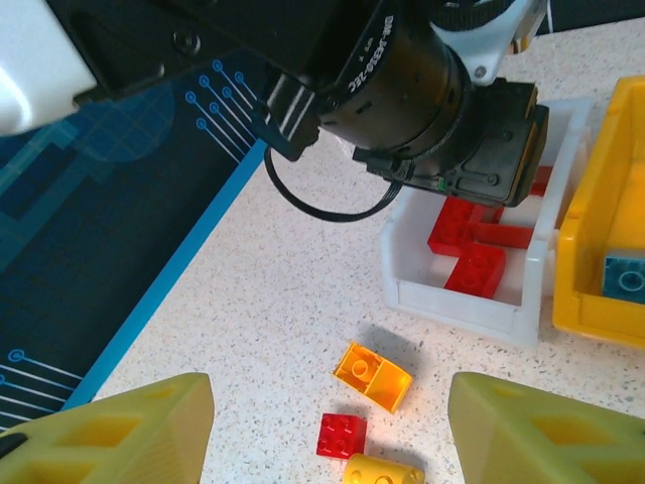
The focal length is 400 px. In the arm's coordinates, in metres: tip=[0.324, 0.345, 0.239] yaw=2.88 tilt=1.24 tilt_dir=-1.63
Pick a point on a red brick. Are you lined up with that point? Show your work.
Red brick: at (341, 436)
Where the gripper would land if lowered vertically: below the image
Offset right in the image: about -0.108 m
Offset up in the image: about 0.058 m
Image right, in the arm's axes = (cos(yaw), sin(yaw)) = (cos(2.88), sin(2.88)) = (-0.966, 0.259)
Image up, in the arm's axes = (-sin(yaw), cos(yaw)) = (-0.259, -0.966)
Move = offset right * image right + offset up * image up = -0.108 * (-0.966, 0.259) + 0.058 * (-0.259, -0.966) = (0.089, -0.084) m
Target = tip + move = (0.324, 0.345) + (0.089, -0.084) = (0.413, 0.261) m
Distance to move = sqrt(0.089^2 + (-0.084)^2) = 0.122 m
Lined up (within 0.02 m)? 0.122 >= 0.02, so no
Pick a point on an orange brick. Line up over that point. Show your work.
Orange brick: at (373, 375)
Where the gripper would land if lowered vertically: below the image
Offset right in the image: about -0.069 m
Offset up in the image: about 0.092 m
Image right, in the arm's axes = (cos(yaw), sin(yaw)) = (cos(2.88), sin(2.88)) = (-0.966, 0.259)
Image up, in the arm's axes = (-sin(yaw), cos(yaw)) = (-0.259, -0.966)
Move = offset right * image right + offset up * image up = -0.069 * (-0.966, 0.259) + 0.092 * (-0.259, -0.966) = (0.043, -0.107) m
Target = tip + move = (0.324, 0.345) + (0.043, -0.107) = (0.367, 0.238) m
Distance to move = sqrt(0.043^2 + (-0.107)^2) = 0.115 m
Lined up before moving (within 0.02 m)? 0.115 >= 0.02, so no
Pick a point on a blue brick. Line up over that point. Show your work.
Blue brick: at (625, 274)
Where the gripper would land if lowered vertically: below the image
Offset right in the image: about 0.113 m
Offset up in the image: about 0.121 m
Image right, in the arm's axes = (cos(yaw), sin(yaw)) = (cos(2.88), sin(2.88)) = (-0.966, 0.259)
Image up, in the arm's axes = (-sin(yaw), cos(yaw)) = (-0.259, -0.966)
Move = offset right * image right + offset up * image up = 0.113 * (-0.966, 0.259) + 0.121 * (-0.259, -0.966) = (-0.140, -0.088) m
Target = tip + move = (0.324, 0.345) + (-0.140, -0.088) = (0.184, 0.257) m
Distance to move = sqrt((-0.140)^2 + (-0.088)^2) = 0.165 m
Lined up before moving (within 0.02 m)? 0.165 >= 0.02, so no
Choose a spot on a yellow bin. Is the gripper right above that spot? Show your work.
Yellow bin: at (590, 252)
Where the gripper would land if lowered vertically: below the image
Offset right in the image: about 0.099 m
Offset up in the image: about 0.136 m
Image right, in the arm's axes = (cos(yaw), sin(yaw)) = (cos(2.88), sin(2.88)) = (-0.966, 0.259)
Image up, in the arm's axes = (-sin(yaw), cos(yaw)) = (-0.259, -0.966)
Move = offset right * image right + offset up * image up = 0.099 * (-0.966, 0.259) + 0.136 * (-0.259, -0.966) = (-0.131, -0.106) m
Target = tip + move = (0.324, 0.345) + (-0.131, -0.106) = (0.193, 0.239) m
Distance to move = sqrt((-0.131)^2 + (-0.106)^2) = 0.169 m
Lined up (within 0.02 m)? 0.169 >= 0.02, so no
